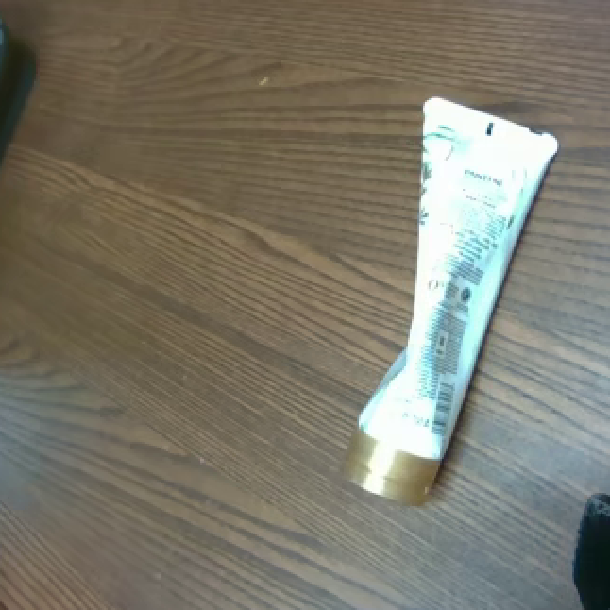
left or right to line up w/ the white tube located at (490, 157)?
right
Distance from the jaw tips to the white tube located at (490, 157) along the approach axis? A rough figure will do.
about 25 centimetres
